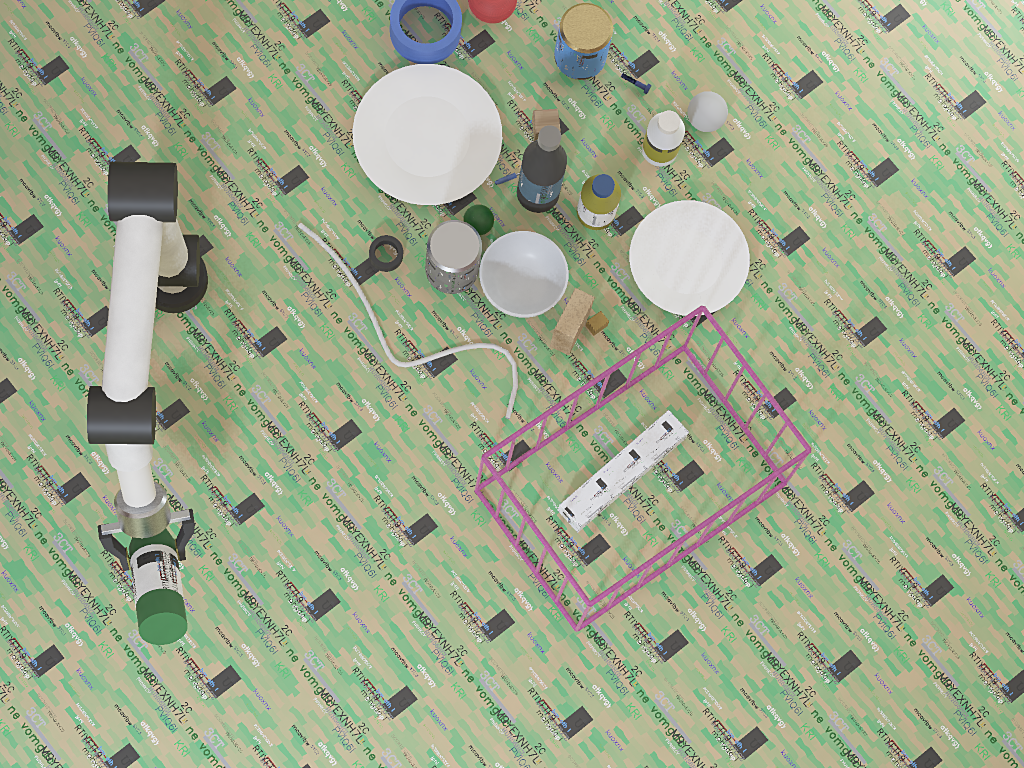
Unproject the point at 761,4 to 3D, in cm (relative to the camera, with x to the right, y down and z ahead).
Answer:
(35.6, -54.2, 376.4)

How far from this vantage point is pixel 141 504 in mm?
3227

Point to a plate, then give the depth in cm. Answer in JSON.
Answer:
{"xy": [427, 134], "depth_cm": 368.2}

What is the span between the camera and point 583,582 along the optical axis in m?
3.541

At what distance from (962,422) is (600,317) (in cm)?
52.0

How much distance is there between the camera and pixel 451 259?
11.575 feet

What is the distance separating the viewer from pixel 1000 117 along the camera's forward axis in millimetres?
3742

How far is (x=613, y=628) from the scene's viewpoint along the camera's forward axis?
3528mm

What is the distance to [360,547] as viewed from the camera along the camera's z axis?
3.535 m

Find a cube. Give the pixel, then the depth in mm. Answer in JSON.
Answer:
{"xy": [544, 119], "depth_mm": 3665}

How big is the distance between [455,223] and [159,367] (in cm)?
44.9

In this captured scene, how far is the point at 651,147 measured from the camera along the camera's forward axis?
3641mm

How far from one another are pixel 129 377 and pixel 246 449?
470mm

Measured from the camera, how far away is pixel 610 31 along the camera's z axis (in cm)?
362.3

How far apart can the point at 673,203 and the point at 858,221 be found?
10.39 inches

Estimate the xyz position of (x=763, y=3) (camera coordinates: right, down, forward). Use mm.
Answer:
(359, -543, 3765)
